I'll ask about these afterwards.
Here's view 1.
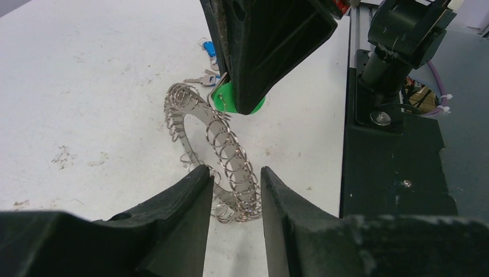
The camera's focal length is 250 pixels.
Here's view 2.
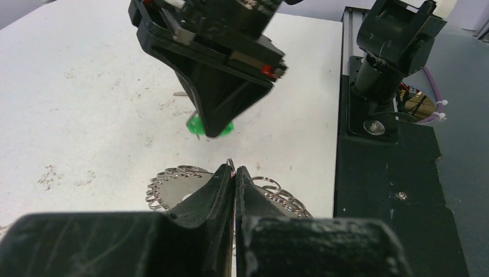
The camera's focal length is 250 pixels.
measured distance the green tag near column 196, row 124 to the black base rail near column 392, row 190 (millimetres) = 253
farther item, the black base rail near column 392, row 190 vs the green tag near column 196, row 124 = black base rail
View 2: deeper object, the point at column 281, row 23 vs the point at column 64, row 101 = point at column 281, row 23
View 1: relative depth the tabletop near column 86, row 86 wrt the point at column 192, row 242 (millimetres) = 299
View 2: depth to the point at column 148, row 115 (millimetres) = 378
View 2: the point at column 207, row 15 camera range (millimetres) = 125
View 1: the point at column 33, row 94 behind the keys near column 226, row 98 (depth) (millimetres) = 214
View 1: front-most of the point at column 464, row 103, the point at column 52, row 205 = point at column 52, row 205
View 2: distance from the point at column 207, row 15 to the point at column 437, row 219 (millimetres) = 329
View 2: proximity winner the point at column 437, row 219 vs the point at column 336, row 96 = point at column 437, row 219
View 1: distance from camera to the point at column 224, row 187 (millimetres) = 300
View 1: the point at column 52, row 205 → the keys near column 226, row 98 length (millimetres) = 253
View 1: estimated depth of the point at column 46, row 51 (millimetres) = 447
